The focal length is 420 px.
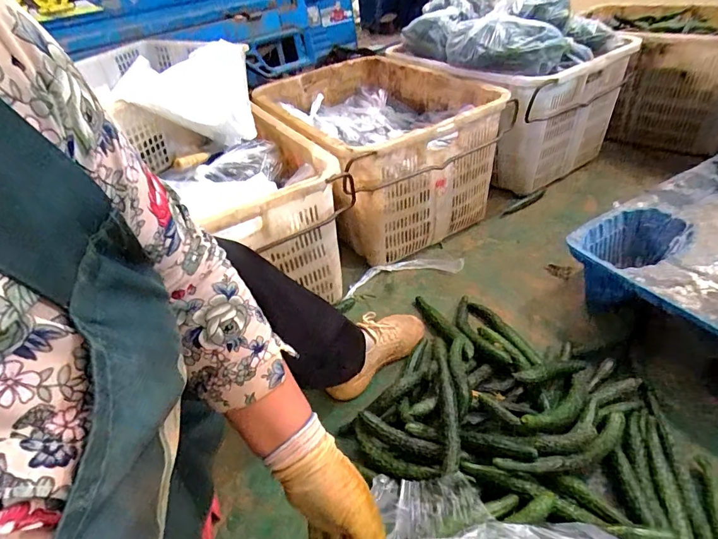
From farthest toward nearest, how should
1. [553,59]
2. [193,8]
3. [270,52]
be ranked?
1. [270,52]
2. [193,8]
3. [553,59]

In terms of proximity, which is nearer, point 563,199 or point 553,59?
point 553,59

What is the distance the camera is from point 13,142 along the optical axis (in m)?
0.169

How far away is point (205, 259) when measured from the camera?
359 millimetres

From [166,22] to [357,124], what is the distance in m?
0.643

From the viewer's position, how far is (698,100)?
136.0 cm

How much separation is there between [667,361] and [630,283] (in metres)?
0.187

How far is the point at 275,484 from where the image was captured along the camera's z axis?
709 mm

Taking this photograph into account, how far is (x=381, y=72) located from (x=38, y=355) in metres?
1.393

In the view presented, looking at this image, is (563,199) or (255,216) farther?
(563,199)

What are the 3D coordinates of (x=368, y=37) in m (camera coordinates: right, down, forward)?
(0.046, -1.168, 2.130)

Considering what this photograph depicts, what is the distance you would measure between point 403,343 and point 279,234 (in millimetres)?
329

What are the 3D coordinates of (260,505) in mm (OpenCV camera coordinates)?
(-159, 382, 686)

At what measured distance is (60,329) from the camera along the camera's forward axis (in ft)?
0.602

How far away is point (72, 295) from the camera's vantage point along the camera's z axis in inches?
7.40

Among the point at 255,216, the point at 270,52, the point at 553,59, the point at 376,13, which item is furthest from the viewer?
the point at 376,13

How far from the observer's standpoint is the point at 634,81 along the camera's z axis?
51.16 inches

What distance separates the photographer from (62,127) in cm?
20.1

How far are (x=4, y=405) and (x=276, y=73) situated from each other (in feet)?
5.152

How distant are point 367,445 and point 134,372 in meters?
0.562

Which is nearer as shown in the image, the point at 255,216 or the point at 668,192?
the point at 255,216

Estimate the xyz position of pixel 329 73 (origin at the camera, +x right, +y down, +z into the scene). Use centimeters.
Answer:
(-10.1, -67.5, 145.6)

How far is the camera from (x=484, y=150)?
3.474ft
